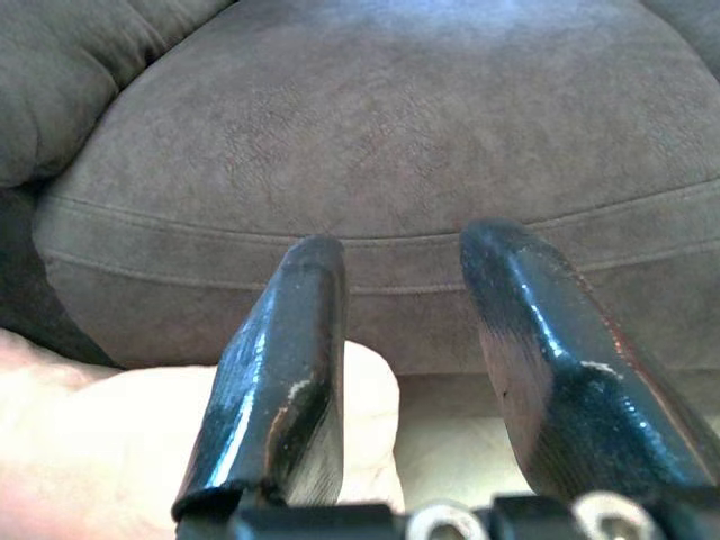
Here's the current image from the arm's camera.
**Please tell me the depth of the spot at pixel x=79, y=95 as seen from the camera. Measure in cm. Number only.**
32.0

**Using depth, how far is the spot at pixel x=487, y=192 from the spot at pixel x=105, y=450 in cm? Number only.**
31.7

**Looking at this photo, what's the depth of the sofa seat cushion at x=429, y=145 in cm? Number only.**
29.7

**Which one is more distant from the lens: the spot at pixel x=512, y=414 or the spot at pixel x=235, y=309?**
spot at pixel x=235, y=309

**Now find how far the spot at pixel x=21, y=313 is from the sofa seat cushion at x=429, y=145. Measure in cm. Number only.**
35.3

